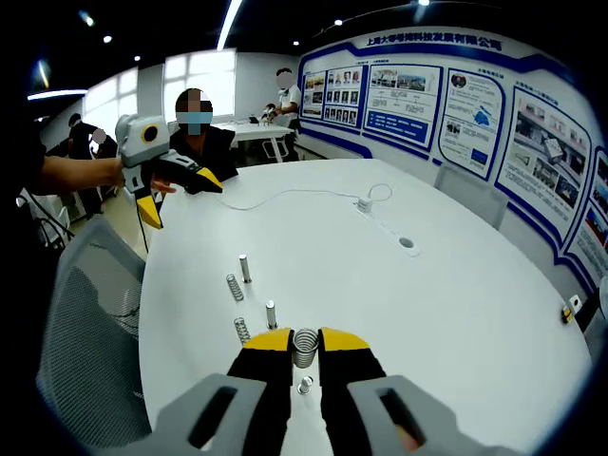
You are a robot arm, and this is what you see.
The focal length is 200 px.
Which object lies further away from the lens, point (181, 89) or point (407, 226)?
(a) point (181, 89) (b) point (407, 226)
a
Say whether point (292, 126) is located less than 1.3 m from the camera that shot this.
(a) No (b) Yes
a
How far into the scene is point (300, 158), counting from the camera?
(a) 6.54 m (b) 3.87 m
b
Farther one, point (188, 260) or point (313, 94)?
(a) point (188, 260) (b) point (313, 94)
b
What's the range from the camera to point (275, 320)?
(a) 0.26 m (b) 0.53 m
a
